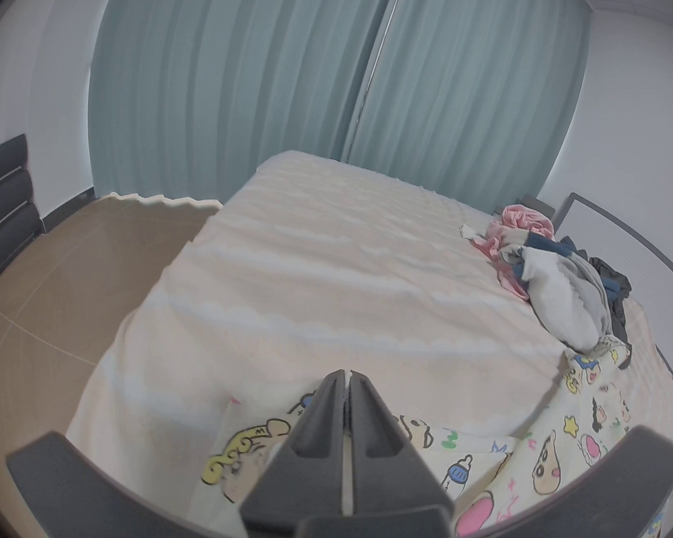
The distance between the lens and the spot at [293, 145] is 40 inches.
Of the spot at [322, 212] and the spot at [408, 346], the more remote from the camera is the spot at [322, 212].
In the depth comparison of the spot at [476, 158] and the spot at [369, 282], the closer one is the spot at [369, 282].
The spot at [385, 250] is at a depth of 11 inches.
